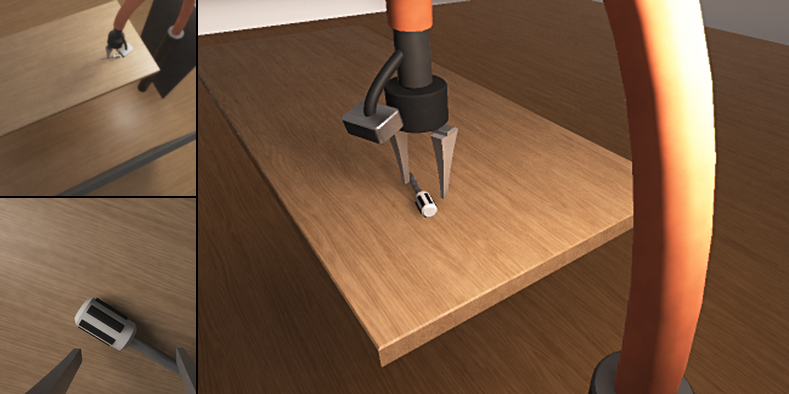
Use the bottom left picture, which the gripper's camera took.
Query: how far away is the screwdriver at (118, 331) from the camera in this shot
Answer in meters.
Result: 0.123 meters
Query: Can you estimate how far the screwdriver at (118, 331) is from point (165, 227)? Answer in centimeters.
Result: 7.6 centimeters
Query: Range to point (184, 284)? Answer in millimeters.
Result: 128 millimeters
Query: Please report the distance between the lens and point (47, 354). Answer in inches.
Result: 6.5 inches
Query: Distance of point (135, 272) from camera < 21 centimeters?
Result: yes
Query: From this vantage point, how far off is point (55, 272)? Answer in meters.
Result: 0.147 meters
